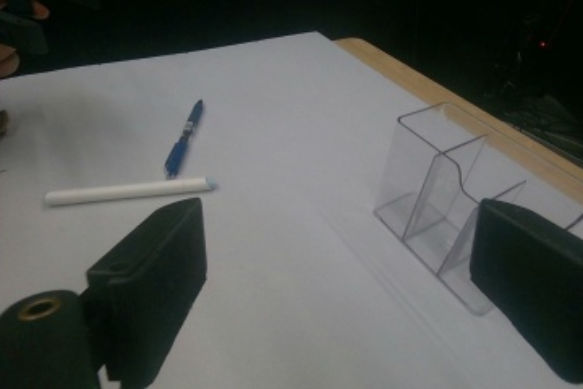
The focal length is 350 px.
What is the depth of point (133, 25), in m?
0.72
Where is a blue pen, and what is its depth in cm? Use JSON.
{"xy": [174, 161], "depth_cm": 35.8}
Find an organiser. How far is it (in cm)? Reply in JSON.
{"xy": [480, 166], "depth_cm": 28.1}
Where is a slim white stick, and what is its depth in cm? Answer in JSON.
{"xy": [73, 196], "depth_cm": 31.2}
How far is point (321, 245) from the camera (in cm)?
30.3
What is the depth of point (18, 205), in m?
0.31
